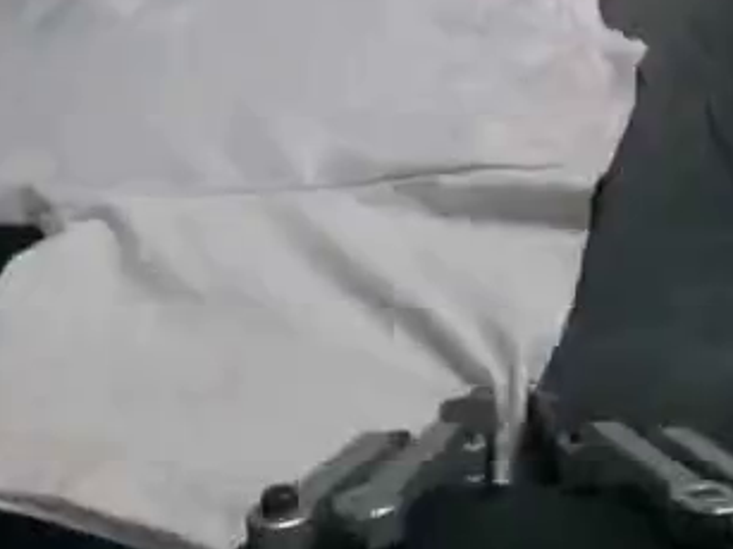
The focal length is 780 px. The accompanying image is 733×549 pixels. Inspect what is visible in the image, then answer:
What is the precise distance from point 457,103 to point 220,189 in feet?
0.379

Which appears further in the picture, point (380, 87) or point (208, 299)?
point (380, 87)

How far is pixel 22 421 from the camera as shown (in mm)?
238

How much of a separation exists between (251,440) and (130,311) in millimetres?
69

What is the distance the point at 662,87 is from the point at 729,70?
0.041 m

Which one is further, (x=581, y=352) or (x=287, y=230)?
(x=287, y=230)

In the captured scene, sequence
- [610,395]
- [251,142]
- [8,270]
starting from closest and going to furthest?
[610,395]
[8,270]
[251,142]

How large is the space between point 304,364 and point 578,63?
0.729ft

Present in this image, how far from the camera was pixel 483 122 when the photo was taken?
1.107 feet

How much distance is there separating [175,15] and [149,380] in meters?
0.270

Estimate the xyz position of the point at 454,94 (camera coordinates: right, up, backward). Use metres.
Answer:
(0.042, 0.085, -0.362)

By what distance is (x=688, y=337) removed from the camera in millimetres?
239

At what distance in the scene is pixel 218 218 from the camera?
0.295 meters

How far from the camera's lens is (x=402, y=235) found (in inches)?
11.17

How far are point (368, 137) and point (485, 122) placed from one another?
0.171 ft

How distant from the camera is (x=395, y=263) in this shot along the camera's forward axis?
0.885ft

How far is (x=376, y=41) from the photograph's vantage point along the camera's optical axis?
0.409 meters

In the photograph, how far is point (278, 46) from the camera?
1.348ft

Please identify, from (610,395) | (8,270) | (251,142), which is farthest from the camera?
(251,142)

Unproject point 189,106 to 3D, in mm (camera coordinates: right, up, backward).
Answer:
(-80, 78, -370)

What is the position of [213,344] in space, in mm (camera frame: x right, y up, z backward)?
(-47, -22, -255)

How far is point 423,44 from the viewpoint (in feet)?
1.325
